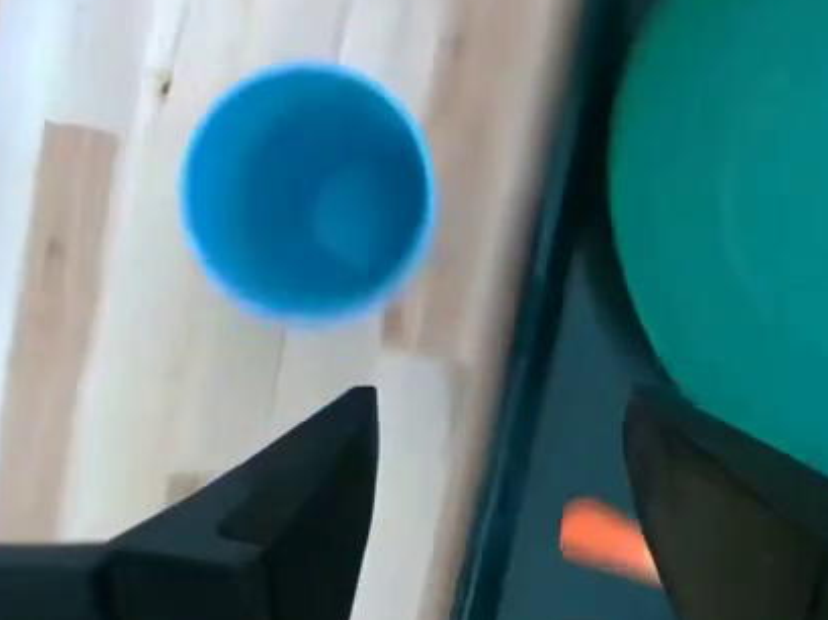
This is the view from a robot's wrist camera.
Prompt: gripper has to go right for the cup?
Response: No

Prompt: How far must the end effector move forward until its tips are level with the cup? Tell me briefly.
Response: Still 20.5 centimetres.

